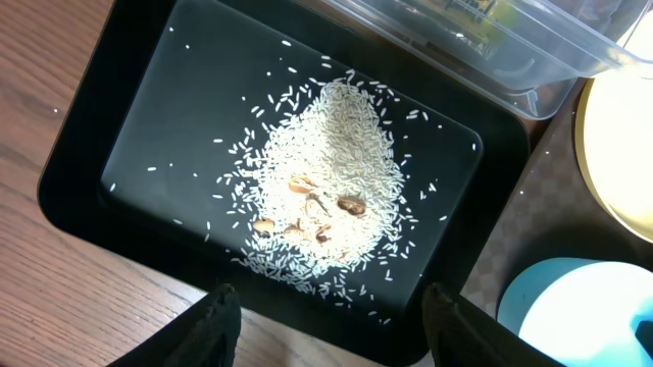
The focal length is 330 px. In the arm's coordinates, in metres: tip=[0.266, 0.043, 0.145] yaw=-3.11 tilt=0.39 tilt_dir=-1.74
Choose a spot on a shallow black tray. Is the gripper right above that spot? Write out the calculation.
Shallow black tray: at (83, 210)
Going straight down, the gripper lands at: (311, 215)
Gap right in the image ≈ -0.155 m
Gap up in the image ≈ 0.006 m
Image right, in the arm's axes = (cos(yaw), sin(yaw)) = (cos(-3.11), sin(-3.11)) = (-1.000, -0.032)
Image up, in the arm's axes = (-sin(yaw), cos(yaw)) = (0.032, -1.000)
Move = gap right · image right + gap up · image up = -0.155 · (-1.000, -0.032) + 0.006 · (0.032, -1.000) = (0.155, -0.001) m
Target = tip + move = (0.266, 0.043) + (0.155, -0.001) = (0.421, 0.042) m
Length of the move = √(0.155² + (-0.001)²) = 0.155 m
Lined up (within 0.02 m)? 0.155 ≥ 0.02, so no
